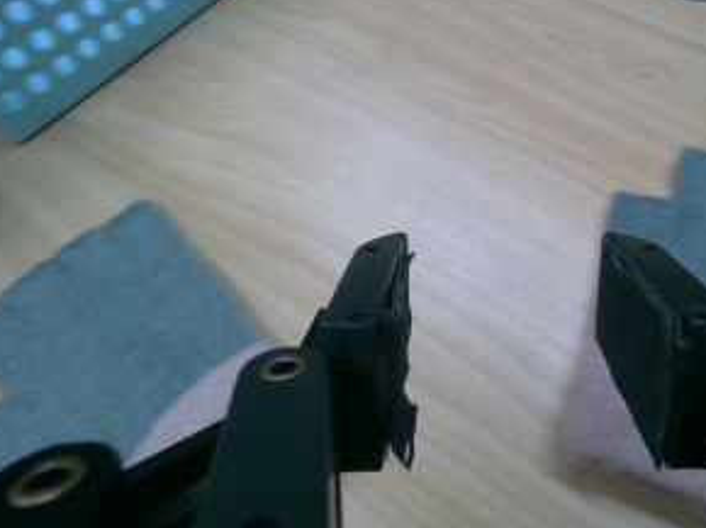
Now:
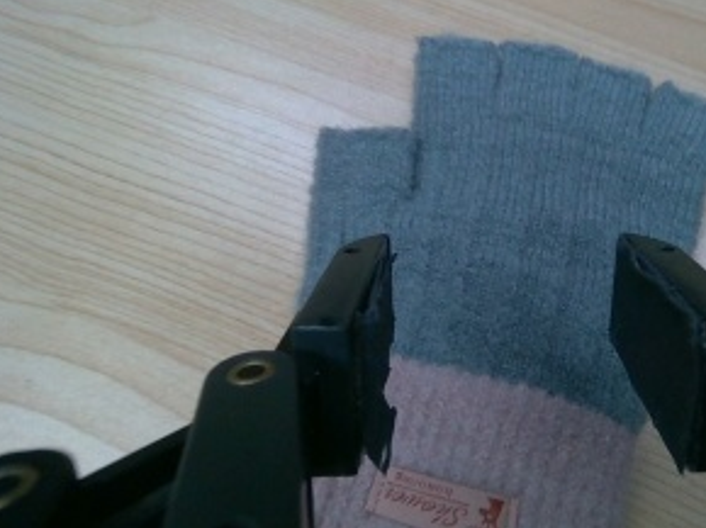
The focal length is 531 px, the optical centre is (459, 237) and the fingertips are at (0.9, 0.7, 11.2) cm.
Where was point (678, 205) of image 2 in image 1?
out of view
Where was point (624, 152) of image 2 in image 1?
out of view
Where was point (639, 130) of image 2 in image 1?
out of view
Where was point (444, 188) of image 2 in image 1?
[700, 243]
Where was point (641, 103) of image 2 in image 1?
out of view
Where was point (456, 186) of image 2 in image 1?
out of view
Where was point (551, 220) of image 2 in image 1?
out of view
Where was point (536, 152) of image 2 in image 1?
out of view
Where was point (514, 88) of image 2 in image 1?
out of view
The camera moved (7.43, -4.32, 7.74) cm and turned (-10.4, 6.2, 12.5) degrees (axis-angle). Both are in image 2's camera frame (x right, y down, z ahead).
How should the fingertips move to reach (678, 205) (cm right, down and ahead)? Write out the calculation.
In image 1: out of view, so can't triangulate
Depth ≈ 14.7 cm
Right of the camera = (x - centre x) * depth / focal length = (678 - 459) * 14.7 / 531 = 6.1 cm
Down from the camera = (y - centre y) * depth / focal length = (205 - 237) * 14.7 / 531 = -0.9 cm
From the fingertips = (right, down, depth) - fingertips = (6.1, -0.9, 14.7) - (0.9, 0.7, 11.2) = (5.2, -1.6, 3.5) cm
Would closing now pinch that exact spot? no
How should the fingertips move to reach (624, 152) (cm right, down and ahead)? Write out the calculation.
In image 1: out of view, so can't triangulate
Depth ≈ 15.1 cm
Right of the camera = (x - centre x) * depth / focal length = (624 - 459) * 15.1 / 531 = 4.7 cm
Down from the camera = (y - centre y) * depth / focal length = (152 - 237) * 15.1 / 531 = -2.4 cm
From the fingertips = (right, down, depth) - fingertips = (4.7, -2.4, 15.1) - (0.9, 0.7, 11.2) = (3.8, -3.1, 3.9) cm
Would closing now pinch that exact spot? no
